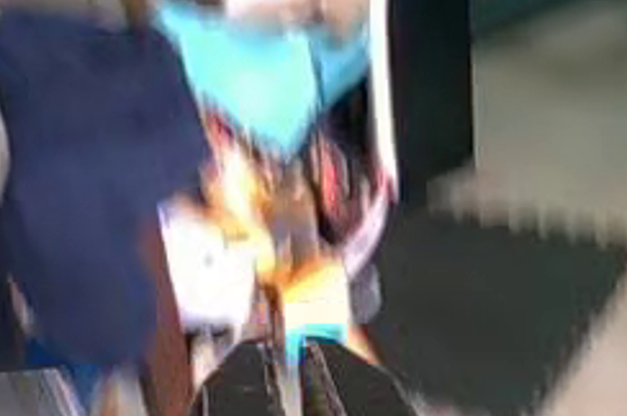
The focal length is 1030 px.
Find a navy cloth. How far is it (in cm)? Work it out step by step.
Pixel: (75, 234)
Edge pixels: (68, 17), (141, 356)
Size in the image = √((141 - 68)² + (356 - 17)²) = 347 px
Real size ≈ 26.8 cm
Depth = focal length × real size / size in the image = 1030 × 26.8 / 347 = 79.6 cm
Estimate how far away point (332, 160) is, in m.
0.998
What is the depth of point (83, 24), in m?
0.795
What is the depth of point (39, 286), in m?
0.761
